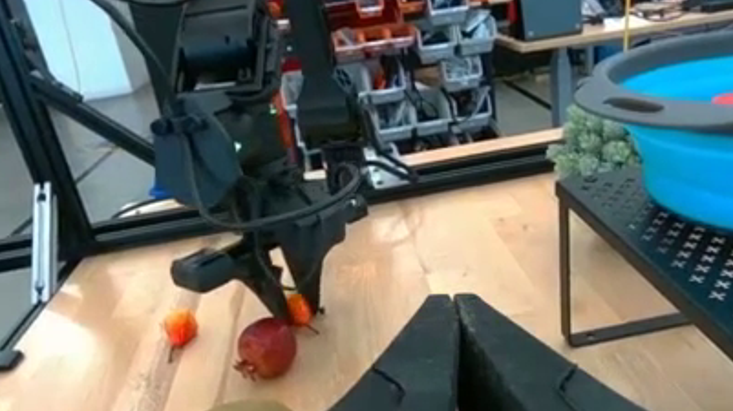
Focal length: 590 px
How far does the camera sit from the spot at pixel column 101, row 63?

525 cm or so.

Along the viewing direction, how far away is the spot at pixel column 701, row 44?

Roughly 39 cm from the viewpoint.

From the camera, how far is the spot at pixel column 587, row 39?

The camera is 223 cm from the spot at pixel column 587, row 39.

